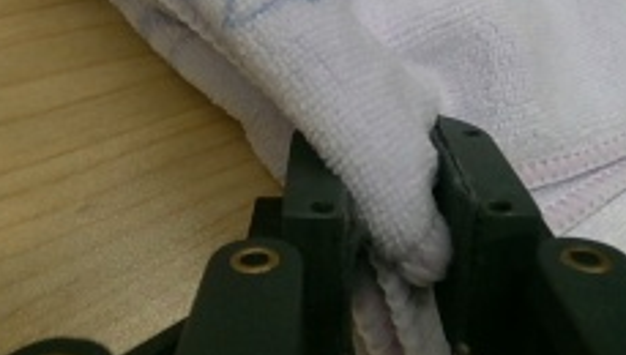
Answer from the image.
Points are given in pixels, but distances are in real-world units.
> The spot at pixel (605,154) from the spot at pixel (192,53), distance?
distance from the spot at pixel (605,154) to the spot at pixel (192,53) is roughly 0.074 m
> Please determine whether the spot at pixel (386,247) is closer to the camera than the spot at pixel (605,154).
yes
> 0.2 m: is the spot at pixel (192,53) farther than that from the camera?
no
